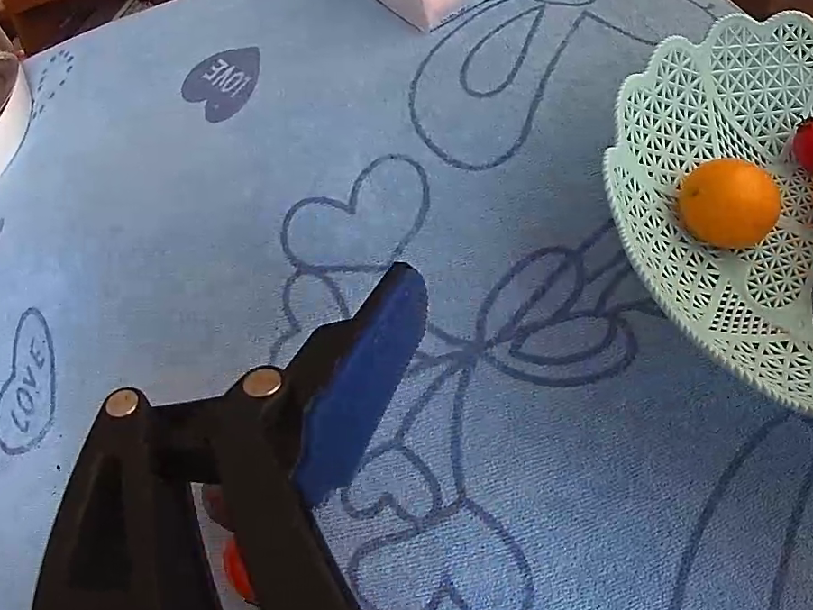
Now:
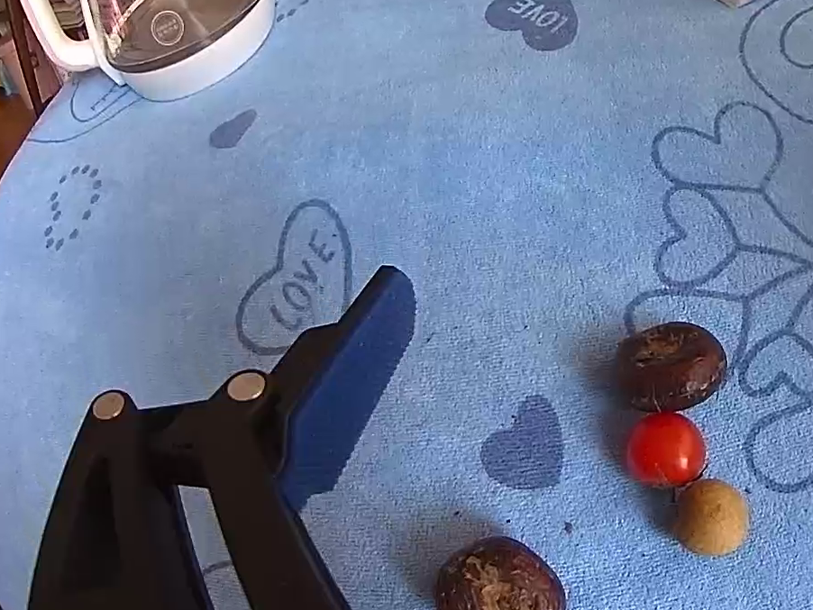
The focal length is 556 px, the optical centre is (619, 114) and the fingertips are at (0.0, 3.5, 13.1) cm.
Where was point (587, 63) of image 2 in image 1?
[246, 133]
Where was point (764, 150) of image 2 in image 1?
[404, 214]
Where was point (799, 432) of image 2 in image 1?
[406, 562]
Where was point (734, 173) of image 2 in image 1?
[361, 249]
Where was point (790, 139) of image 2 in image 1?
[439, 195]
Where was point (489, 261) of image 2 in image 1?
[131, 368]
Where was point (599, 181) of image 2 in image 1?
[226, 272]
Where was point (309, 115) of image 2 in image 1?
[34, 221]
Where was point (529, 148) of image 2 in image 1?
[175, 240]
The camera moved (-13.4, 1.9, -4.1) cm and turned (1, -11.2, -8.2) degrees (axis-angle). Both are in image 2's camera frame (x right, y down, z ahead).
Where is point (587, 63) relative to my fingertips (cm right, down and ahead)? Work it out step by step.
In image 1: (246, 133)
Lens distortion: too large to triangulate
Estimated depth ≈ 33.9 cm
Right of the camera = (x − centre x) × depth ÷ focal length = (587 − 619) × 33.9 ÷ 556 = -2.0 cm
Down from the camera = (y − centre y) × depth ÷ focal length = (63 − 114) × 33.9 ÷ 556 = -3.1 cm
From the fingertips = (right, down, depth) − fingertips = (-2.0, -3.1, 33.9) − (0.0, 3.5, 13.1) = (-2.0, -6.6, 20.8) cm
Between the fingers? no
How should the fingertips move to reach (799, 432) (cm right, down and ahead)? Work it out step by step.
In image 1: (406, 562)
Lens distortion: too large to triangulate
Estimated depth ≈ 17.9 cm
Right of the camera ≈ 6.9 cm
Down from the camera ≈ 12.2 cm
From the fingertips = (right, down, depth) − fingertips = (6.9, 12.2, 17.9) − (0.0, 3.5, 13.1) = (6.9, 8.7, 4.8) cm
Between the fingers? no
